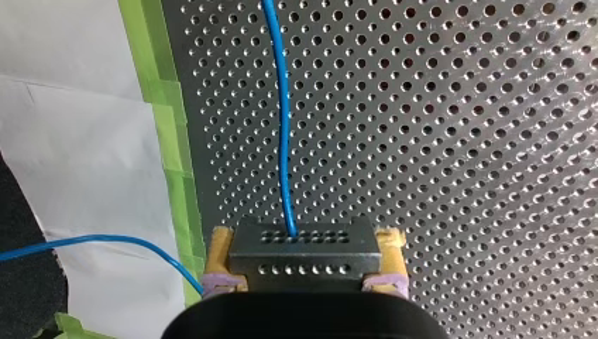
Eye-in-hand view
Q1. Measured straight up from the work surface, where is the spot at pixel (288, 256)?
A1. 298mm.

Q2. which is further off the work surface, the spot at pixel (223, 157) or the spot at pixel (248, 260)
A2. The spot at pixel (248, 260).

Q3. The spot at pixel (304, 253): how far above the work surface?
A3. 296mm.

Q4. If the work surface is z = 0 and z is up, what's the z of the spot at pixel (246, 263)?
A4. 301mm.

